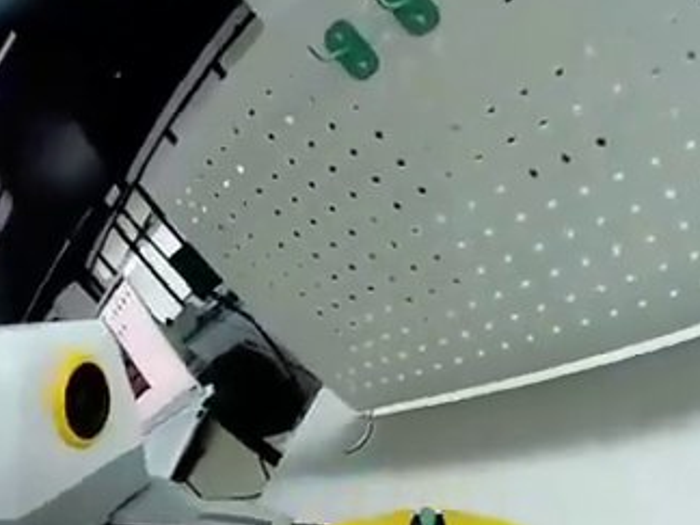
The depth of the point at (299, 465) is 0.563 m.
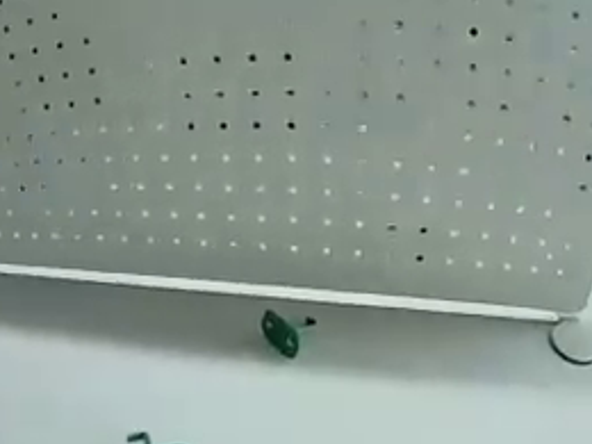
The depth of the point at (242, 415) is 0.300 m.
